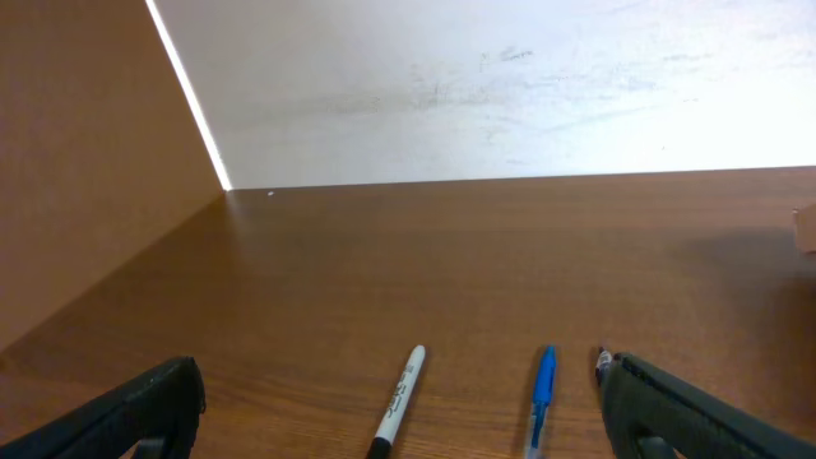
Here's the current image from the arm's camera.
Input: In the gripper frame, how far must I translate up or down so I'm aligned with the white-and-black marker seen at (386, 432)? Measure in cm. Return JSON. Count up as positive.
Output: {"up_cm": -16.5}
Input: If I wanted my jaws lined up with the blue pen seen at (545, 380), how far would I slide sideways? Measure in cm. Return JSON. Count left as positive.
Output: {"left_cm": -9.3}
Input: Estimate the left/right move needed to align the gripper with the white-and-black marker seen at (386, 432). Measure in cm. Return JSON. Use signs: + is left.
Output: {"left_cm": 1.4}
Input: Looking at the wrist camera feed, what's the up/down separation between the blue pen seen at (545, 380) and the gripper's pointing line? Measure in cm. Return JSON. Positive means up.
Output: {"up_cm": -14.5}
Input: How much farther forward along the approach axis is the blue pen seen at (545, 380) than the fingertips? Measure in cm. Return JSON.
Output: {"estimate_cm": 13.9}
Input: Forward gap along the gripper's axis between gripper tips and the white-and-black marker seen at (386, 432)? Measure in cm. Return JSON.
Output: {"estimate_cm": 11.2}
